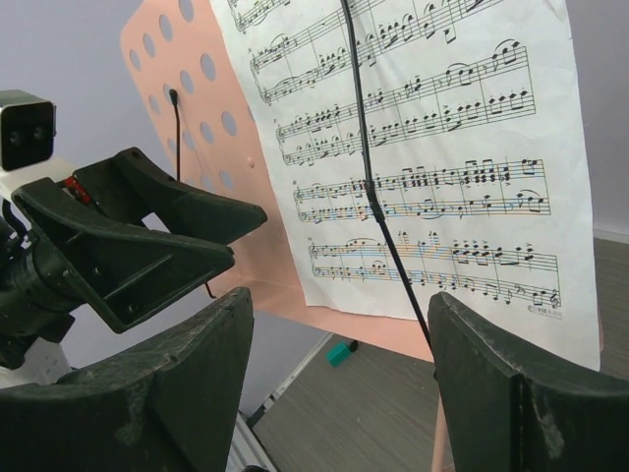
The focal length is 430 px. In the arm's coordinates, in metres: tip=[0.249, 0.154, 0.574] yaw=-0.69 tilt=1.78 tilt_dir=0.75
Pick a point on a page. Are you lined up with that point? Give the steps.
Page: pixel (448, 167)
Going straight down, the gripper lands: below the picture
Offset right in the picture ≈ 0.051 m
Offset up in the picture ≈ 0.072 m
Picture right, in the arm's axes = (cos(yaw), sin(yaw)) = (cos(-0.69), sin(-0.69)) = (0.771, -0.637)
Picture up, in the arm's axes = (-sin(yaw), cos(yaw)) = (0.637, 0.771)
Move = offset right × picture right + offset up × picture up = 0.051 × (0.771, -0.637) + 0.072 × (0.637, 0.771) = (0.085, 0.023) m
Goal = tip + move = (0.249, 0.154) + (0.085, 0.023) = (0.334, 0.177) m
Distance to move = √(0.085² + 0.023²) = 0.088 m
Lined up (within 0.02 m)? 0.088 ≥ 0.02, so no
